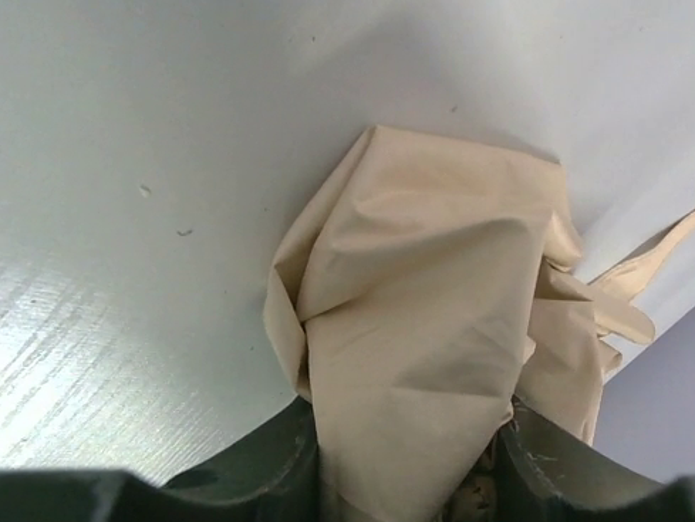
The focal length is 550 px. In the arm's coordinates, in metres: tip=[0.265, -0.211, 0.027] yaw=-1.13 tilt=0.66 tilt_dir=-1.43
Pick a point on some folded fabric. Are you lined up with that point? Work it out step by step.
Folded fabric: at (419, 290)
Where the gripper would land if lowered straight down: (375, 319)
Error right in the picture ~ -0.001 m
Error up in the picture ~ 0.046 m
Picture right, in the arm's axes = (cos(yaw), sin(yaw)) = (cos(-1.13), sin(-1.13)) = (0.427, -0.904)
Picture up, in the arm's axes = (-sin(yaw), cos(yaw)) = (0.904, 0.427)
Move = error right * picture right + error up * picture up = -0.001 * (0.427, -0.904) + 0.046 * (0.904, 0.427) = (0.041, 0.021) m
Goal = tip + move = (0.265, -0.211) + (0.041, 0.021) = (0.306, -0.190) m
Length of the move = sqrt(0.041**2 + 0.021**2) = 0.046 m
Lined up (within 0.02 m)? 0.046 >= 0.02, so no
